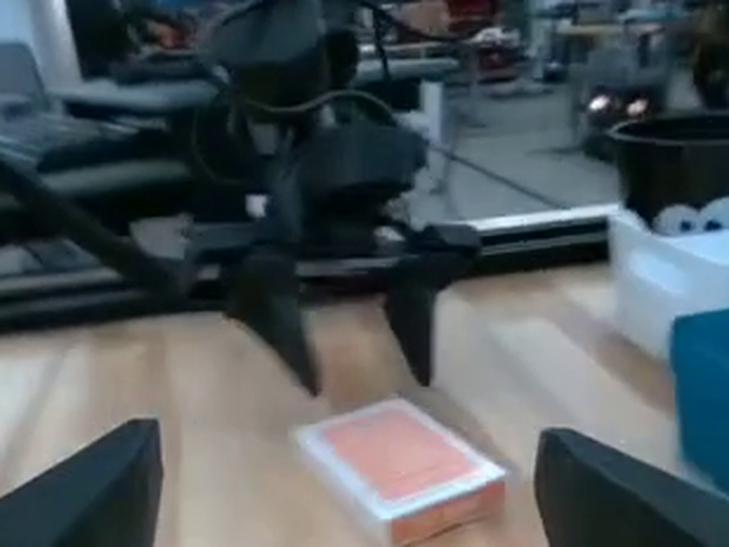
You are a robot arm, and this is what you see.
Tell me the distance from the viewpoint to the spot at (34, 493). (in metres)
0.076 metres.

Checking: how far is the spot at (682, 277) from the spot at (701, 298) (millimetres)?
18 millimetres.

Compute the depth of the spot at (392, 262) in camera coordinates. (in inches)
18.4 inches.

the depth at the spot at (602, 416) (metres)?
0.439 metres.

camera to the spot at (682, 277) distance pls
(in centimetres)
45.7 centimetres.

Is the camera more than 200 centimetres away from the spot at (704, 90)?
Yep.

